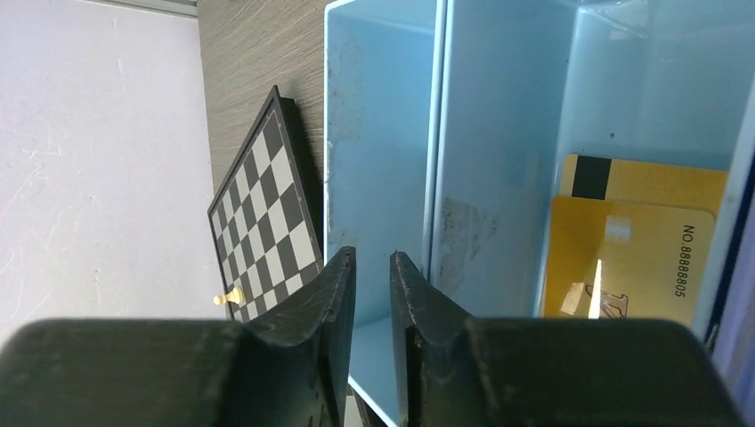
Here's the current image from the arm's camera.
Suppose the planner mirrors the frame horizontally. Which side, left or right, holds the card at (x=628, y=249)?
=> Left
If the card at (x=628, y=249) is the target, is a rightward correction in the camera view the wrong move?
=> No
